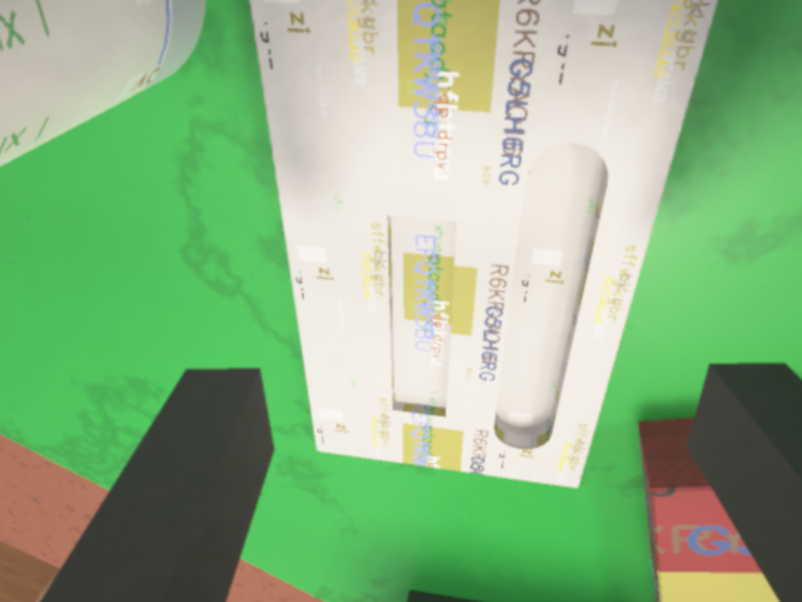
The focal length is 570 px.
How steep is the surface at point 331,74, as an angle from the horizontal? 0 degrees
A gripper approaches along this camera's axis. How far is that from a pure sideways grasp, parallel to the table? 53 degrees
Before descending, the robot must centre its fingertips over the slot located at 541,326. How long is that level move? 1 inch
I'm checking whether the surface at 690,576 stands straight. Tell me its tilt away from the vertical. 90 degrees
